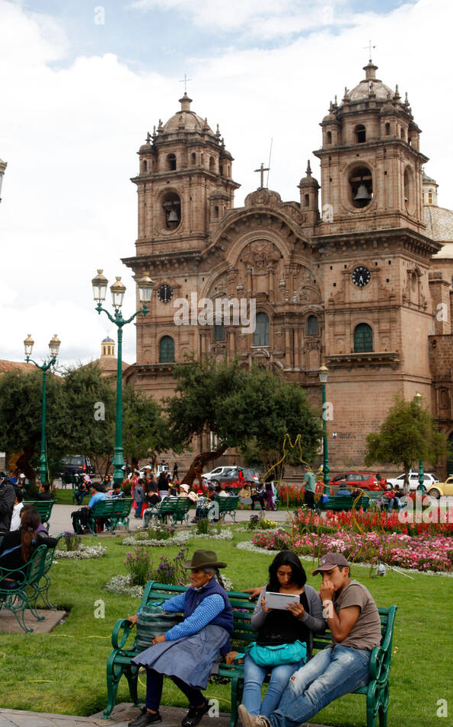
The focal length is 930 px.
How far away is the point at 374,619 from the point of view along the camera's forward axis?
6551mm

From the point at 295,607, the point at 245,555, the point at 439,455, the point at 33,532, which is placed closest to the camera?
the point at 295,607

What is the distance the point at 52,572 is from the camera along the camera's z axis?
1407 centimetres

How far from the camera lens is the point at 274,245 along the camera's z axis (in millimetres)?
51783

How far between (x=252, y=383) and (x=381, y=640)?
108 ft

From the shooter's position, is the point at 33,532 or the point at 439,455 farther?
the point at 439,455

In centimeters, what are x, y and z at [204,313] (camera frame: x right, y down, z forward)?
(-127, -289, 5348)

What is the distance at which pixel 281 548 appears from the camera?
17666 millimetres

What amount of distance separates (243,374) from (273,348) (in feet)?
37.6

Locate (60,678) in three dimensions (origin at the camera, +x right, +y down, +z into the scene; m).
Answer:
(-1.38, 2.62, 7.77)

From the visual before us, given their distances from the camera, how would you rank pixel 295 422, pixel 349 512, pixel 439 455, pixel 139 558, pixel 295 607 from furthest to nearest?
pixel 439 455, pixel 295 422, pixel 349 512, pixel 139 558, pixel 295 607

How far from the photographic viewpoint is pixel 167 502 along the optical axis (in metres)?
22.0

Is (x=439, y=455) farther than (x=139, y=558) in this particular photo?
Yes

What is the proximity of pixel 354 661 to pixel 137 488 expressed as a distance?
849 inches

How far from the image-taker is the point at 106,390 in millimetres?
38557

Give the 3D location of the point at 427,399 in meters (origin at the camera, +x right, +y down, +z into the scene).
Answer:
(10.67, 1.90, 49.71)

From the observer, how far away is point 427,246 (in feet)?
163

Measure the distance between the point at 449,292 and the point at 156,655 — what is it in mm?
52381

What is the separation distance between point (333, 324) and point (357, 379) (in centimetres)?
328

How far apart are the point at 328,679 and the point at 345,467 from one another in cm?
4095

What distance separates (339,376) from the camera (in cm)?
4797

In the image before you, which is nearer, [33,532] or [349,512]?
[33,532]

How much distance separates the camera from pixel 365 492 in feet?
89.9
